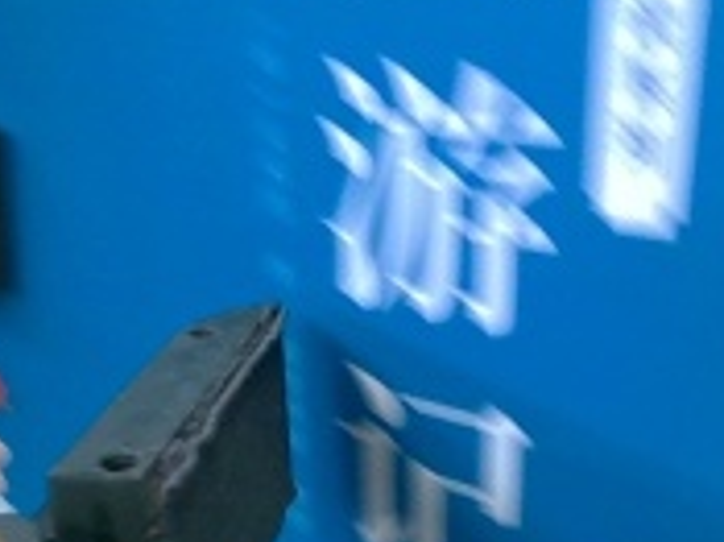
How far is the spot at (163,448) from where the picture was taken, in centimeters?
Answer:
6.8 centimeters
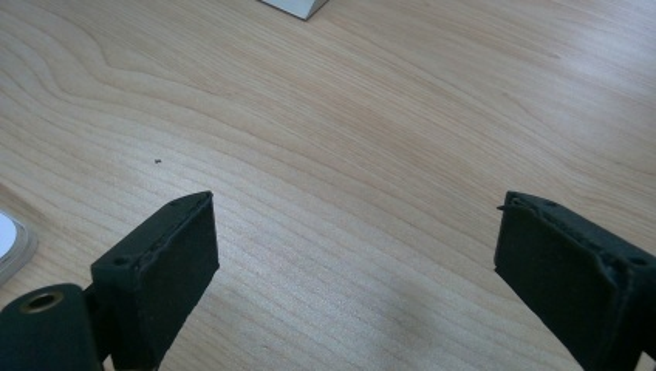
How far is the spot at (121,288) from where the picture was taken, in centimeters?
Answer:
5.8 centimeters
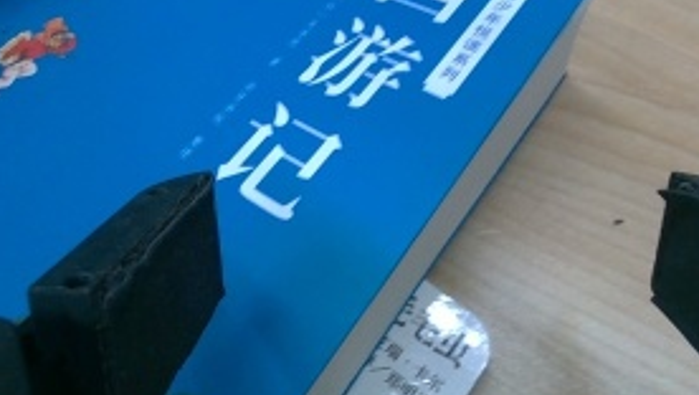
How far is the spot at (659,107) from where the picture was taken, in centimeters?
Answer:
16.6 centimeters
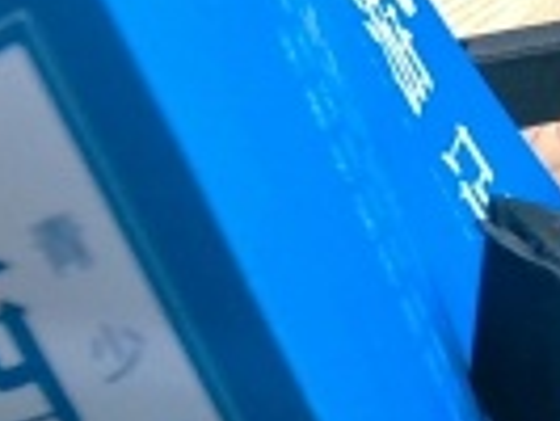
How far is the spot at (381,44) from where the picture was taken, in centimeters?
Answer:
15.8 centimeters
